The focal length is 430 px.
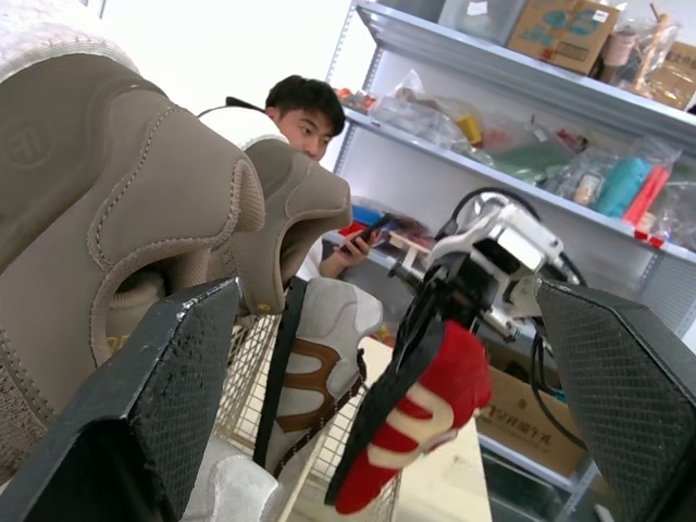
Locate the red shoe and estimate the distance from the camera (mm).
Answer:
[445, 383], 256 mm

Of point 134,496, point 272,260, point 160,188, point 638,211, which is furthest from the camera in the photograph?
point 638,211

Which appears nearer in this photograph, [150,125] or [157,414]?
[157,414]

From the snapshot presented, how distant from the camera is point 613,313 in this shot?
74 mm

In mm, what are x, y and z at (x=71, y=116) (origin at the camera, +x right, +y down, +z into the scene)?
(-74, -38, 113)

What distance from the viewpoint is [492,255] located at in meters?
0.304

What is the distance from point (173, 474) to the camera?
0.222ft

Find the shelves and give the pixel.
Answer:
(522, 121)

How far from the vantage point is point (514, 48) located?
135.9 centimetres

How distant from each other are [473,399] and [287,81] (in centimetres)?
93.8

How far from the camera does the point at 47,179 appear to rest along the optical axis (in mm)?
107

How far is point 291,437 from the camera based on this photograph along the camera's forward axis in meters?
0.268

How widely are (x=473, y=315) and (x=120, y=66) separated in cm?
25.1

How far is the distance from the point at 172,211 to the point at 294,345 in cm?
17.5

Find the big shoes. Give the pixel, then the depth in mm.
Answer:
(99, 208), 104 mm

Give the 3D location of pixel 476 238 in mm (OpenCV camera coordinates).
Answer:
(91, -16, 306)

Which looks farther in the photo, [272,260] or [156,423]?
[272,260]

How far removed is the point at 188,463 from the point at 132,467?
0.60 inches

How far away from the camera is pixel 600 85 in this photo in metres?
1.288

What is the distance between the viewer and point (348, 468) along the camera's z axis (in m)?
0.272
